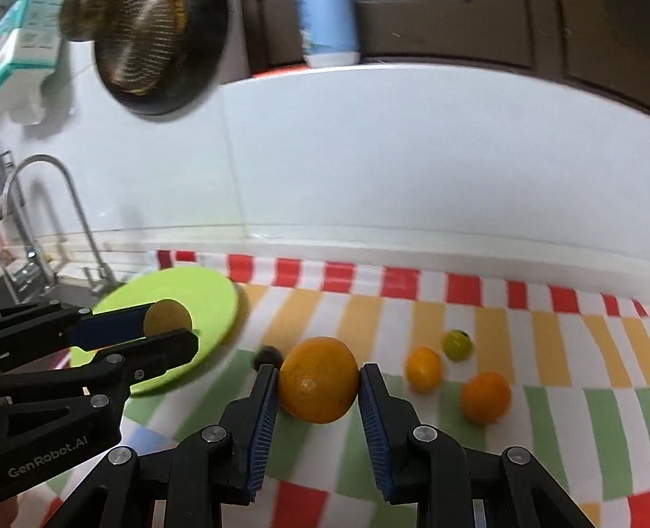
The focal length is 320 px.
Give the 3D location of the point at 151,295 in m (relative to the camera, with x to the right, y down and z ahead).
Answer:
(-0.233, 0.039, 0.387)

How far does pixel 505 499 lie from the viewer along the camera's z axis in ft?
0.160

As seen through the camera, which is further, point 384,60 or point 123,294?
point 123,294

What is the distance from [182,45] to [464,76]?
29.3 centimetres

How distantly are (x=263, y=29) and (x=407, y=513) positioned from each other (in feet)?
1.700

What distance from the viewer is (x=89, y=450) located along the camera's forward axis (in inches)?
2.66

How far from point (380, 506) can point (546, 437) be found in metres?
0.143

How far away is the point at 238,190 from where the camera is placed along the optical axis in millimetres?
394

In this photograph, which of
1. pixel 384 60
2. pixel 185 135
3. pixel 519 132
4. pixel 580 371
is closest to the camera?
pixel 580 371

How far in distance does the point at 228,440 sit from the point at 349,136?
318mm

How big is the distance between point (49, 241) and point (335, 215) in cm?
71.1

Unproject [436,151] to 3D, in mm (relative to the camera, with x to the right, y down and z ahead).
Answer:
(117, -119, 309)

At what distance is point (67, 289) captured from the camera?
1.579 ft

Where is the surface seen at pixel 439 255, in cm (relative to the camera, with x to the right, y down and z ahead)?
(13.2, -1.0, 35.4)

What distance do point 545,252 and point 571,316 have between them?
0.272 feet

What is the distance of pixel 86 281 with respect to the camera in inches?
18.84

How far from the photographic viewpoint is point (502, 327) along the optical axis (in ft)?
0.969

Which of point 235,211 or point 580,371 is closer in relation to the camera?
point 580,371

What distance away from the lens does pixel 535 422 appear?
0.196 meters

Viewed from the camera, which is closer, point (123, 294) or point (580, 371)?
point (580, 371)

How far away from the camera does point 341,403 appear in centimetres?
10.6

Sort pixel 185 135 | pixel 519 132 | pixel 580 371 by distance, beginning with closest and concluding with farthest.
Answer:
pixel 580 371 < pixel 519 132 < pixel 185 135

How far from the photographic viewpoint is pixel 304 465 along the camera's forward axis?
0.195 metres
